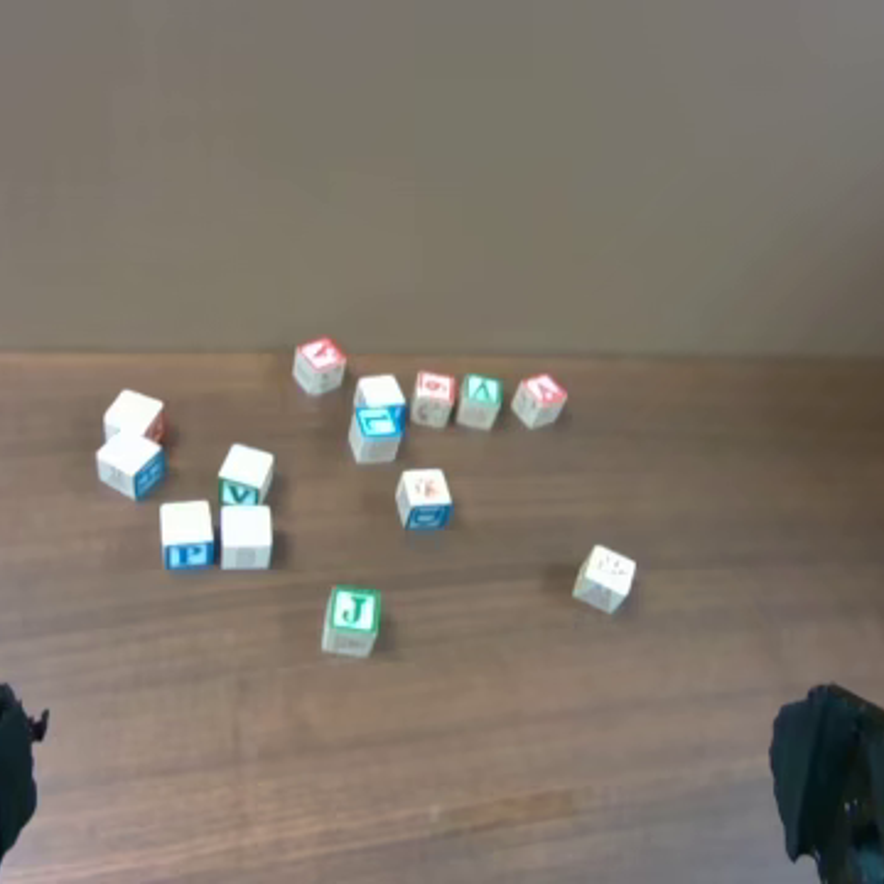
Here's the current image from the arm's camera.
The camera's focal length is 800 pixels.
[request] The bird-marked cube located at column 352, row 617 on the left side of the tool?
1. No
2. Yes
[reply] 2
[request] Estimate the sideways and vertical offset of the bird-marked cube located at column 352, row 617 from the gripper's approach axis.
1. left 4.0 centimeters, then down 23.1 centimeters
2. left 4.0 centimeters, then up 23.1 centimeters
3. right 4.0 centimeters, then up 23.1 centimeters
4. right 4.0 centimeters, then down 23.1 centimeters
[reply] 1
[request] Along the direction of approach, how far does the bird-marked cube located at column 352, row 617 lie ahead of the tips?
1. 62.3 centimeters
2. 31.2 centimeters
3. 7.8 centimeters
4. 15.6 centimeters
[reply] 2
